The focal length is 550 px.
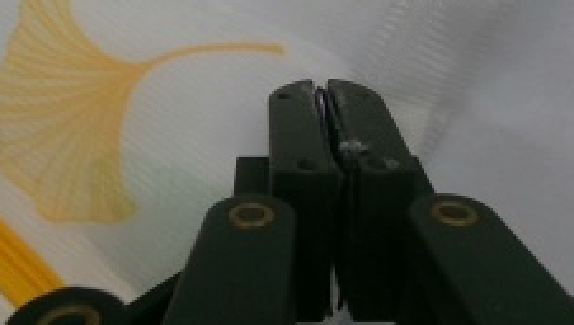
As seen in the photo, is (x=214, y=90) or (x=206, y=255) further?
(x=214, y=90)

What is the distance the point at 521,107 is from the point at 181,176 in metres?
0.07

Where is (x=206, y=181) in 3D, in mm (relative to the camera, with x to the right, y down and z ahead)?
(-17, 4, 119)

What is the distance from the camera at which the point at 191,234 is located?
11.5 cm

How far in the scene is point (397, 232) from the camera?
3.12 inches

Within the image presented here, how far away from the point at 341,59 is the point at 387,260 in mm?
40

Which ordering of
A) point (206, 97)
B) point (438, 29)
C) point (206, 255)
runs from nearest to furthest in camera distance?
point (206, 255), point (438, 29), point (206, 97)

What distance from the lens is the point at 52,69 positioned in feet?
0.42

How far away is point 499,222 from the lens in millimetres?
72

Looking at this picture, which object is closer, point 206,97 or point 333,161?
point 333,161

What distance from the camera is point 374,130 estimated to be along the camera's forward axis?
0.09 metres

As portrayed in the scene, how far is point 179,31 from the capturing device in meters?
0.13

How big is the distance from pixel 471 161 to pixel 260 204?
2.16 inches

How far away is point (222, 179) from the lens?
0.12 meters

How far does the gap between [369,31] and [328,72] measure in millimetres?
11

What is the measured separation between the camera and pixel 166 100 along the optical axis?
0.406 feet

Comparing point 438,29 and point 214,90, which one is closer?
point 438,29

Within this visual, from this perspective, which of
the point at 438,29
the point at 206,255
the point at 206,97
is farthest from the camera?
the point at 206,97

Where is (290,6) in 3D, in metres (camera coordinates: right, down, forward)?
(0.001, -0.036, 0.125)

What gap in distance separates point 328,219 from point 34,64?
89 mm

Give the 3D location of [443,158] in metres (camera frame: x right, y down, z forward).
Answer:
(0.029, -0.001, 0.102)

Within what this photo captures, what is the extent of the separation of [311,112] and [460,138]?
1.45 inches

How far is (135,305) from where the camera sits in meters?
0.07
